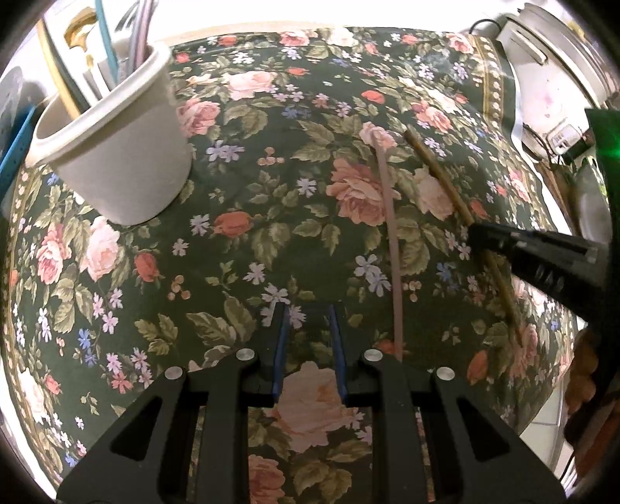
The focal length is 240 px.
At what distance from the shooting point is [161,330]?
0.11 meters

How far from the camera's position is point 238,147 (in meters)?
0.16

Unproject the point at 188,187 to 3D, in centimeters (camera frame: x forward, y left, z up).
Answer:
(14.6, 8.4, 4.3)

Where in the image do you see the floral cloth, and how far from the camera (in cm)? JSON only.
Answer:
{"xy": [271, 240], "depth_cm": 14.3}

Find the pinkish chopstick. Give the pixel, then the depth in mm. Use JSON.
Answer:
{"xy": [390, 233], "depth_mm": 158}

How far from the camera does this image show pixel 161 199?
12.8cm

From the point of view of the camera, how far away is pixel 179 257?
13.0cm

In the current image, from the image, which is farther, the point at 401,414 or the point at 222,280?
the point at 222,280

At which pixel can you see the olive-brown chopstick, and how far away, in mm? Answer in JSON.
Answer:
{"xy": [438, 171], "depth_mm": 182}

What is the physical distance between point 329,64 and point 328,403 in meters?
0.33

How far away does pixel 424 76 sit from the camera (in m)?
0.26

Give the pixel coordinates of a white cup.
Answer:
(112,155)

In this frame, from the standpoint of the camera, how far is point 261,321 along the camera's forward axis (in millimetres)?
127

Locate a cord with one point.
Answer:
(489, 20)

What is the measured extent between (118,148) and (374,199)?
163mm

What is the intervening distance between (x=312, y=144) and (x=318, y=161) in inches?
0.70

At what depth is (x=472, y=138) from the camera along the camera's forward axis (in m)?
0.22

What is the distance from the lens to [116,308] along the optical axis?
0.364ft

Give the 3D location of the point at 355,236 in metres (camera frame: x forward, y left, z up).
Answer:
(0.154, -0.029, 0.009)

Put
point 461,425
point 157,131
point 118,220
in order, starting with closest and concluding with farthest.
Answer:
point 461,425, point 157,131, point 118,220

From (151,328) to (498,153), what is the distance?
409 millimetres

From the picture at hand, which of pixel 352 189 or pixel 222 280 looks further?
pixel 352 189
